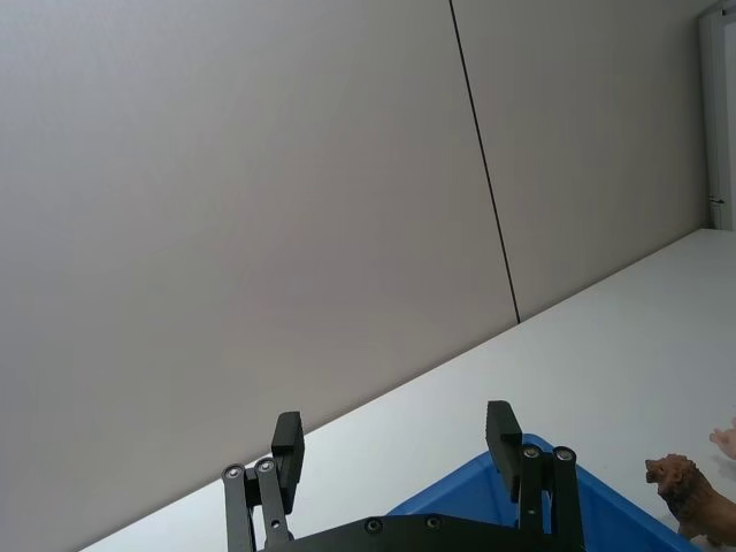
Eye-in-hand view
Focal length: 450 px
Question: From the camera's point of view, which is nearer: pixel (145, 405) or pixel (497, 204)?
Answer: Pixel (145, 405)

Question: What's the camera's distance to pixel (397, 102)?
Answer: 559mm

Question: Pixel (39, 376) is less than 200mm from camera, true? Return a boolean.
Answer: False

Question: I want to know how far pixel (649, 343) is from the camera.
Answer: 549mm

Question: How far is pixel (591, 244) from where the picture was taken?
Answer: 723mm

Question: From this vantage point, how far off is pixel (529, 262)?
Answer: 685mm

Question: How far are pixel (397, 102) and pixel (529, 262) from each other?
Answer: 312mm

